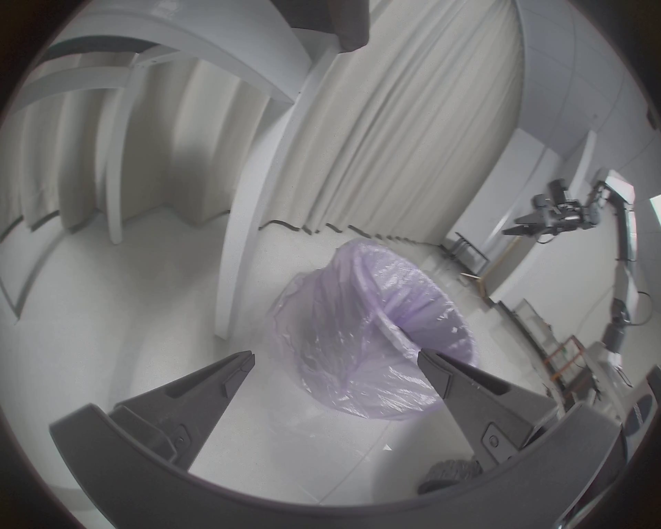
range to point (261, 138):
11.8 cm.
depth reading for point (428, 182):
110.5 cm.
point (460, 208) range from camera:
207.2 cm.
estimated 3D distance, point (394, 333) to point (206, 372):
14.3 cm.
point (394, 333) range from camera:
14.9 cm.
